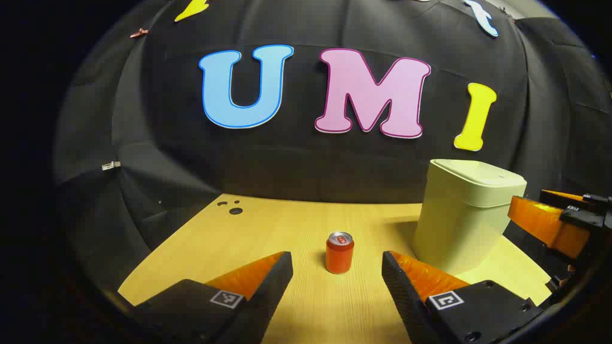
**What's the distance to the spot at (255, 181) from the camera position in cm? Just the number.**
74.2

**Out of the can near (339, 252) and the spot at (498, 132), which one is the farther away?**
spot at (498, 132)

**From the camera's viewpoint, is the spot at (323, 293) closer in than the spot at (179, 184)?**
Yes

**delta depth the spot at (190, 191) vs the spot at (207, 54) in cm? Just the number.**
24.3

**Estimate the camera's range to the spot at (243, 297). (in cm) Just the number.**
7.8

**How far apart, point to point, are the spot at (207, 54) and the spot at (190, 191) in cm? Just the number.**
62.5

